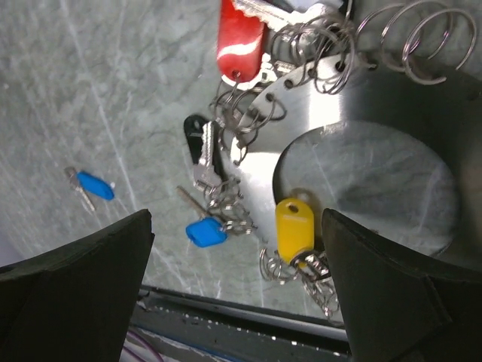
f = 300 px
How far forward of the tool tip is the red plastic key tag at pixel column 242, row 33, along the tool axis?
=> Looks like 4.8 centimetres.
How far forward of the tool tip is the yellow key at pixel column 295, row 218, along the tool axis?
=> Looks like 0.7 centimetres.
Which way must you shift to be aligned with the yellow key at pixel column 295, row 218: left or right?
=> Confirmed: right.
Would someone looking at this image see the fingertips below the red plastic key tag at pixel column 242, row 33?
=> Yes.
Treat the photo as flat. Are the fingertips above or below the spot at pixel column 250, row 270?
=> The fingertips appear above the spot at pixel column 250, row 270 in the photo.
